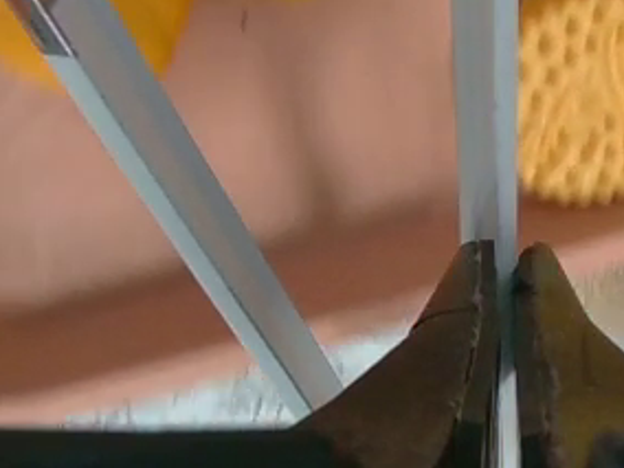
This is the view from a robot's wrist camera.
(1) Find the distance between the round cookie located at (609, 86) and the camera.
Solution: Estimated at 0.177 m.
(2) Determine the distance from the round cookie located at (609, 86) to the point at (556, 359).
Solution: 0.098 m
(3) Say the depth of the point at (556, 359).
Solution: The point at (556, 359) sits about 0.093 m away.
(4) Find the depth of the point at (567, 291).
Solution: Estimated at 0.116 m.
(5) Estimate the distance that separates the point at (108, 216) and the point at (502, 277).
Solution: Best guess: 0.093 m.
